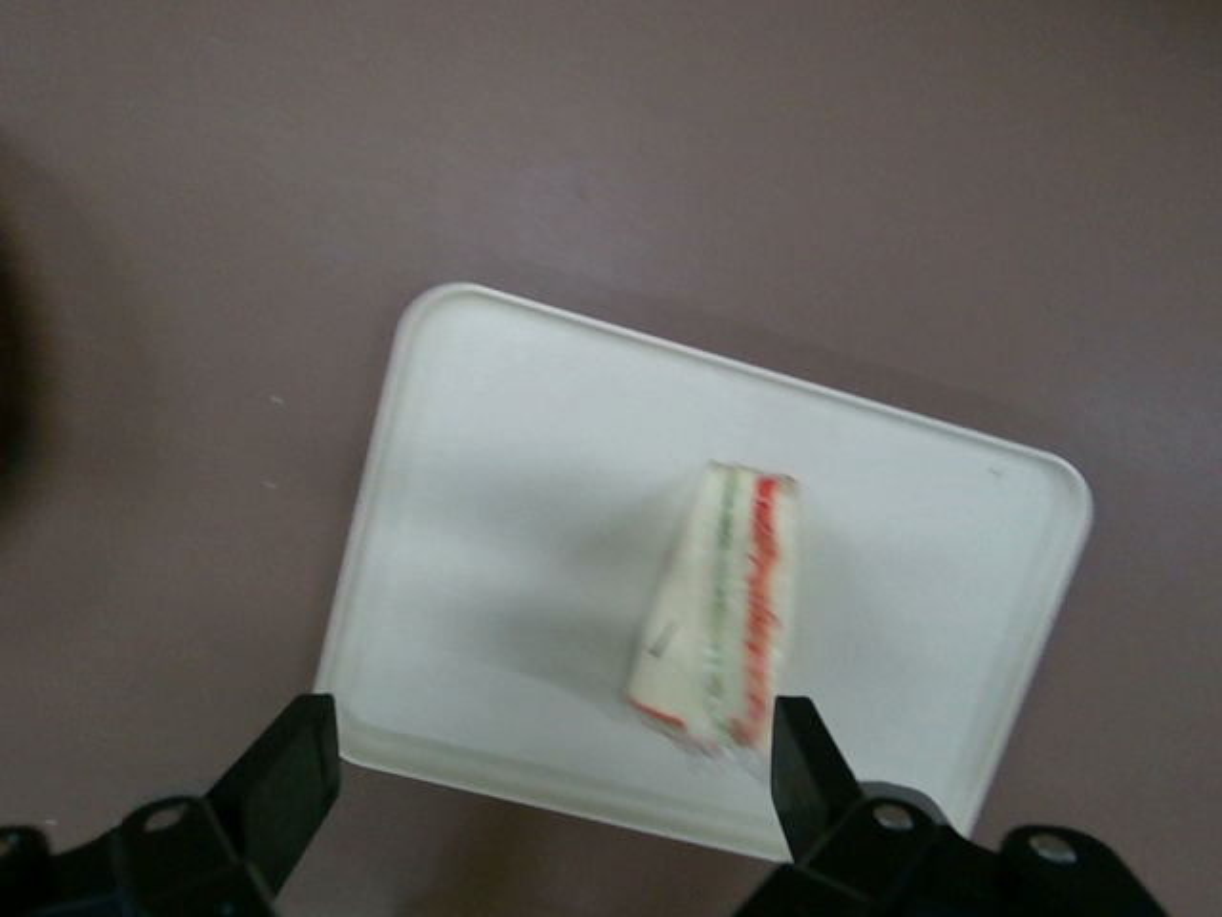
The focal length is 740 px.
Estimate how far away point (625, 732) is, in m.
0.41
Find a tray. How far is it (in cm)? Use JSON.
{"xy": [518, 497], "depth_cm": 38.9}
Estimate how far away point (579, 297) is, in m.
0.38
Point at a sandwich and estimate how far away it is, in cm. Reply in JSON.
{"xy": [726, 612], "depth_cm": 33.3}
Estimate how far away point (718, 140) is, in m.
0.37
